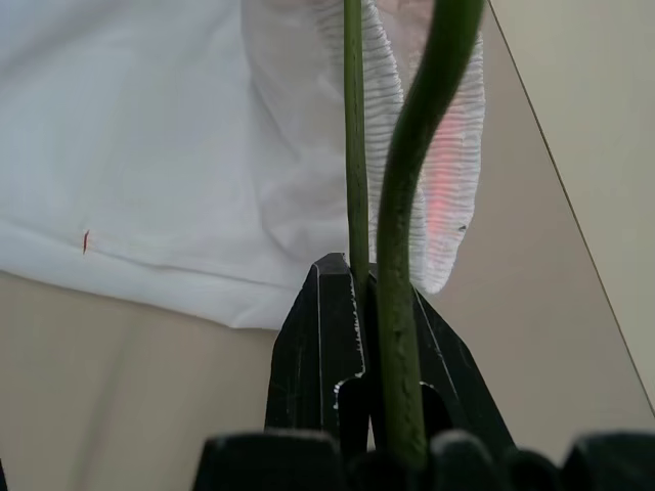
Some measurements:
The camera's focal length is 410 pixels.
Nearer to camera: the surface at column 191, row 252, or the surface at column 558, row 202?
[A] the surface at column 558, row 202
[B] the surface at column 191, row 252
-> B
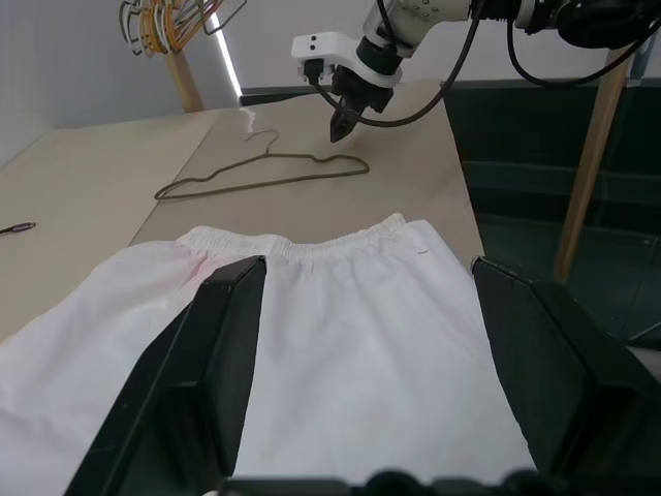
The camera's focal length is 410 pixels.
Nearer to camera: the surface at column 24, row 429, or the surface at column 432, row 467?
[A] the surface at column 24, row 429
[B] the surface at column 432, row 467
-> B
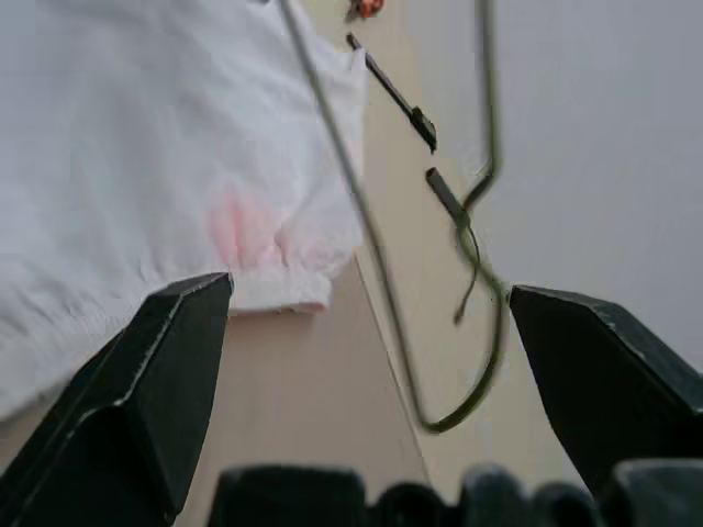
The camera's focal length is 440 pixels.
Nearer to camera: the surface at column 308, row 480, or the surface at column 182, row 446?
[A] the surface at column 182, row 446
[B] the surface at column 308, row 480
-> B
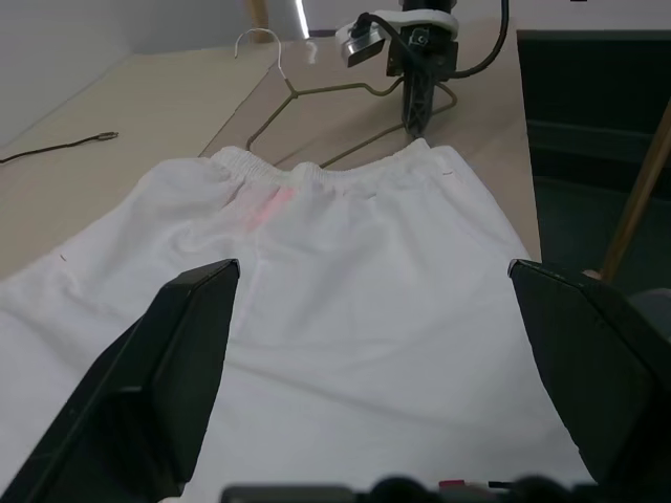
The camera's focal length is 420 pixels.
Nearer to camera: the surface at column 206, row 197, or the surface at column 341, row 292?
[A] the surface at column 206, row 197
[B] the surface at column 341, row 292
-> B
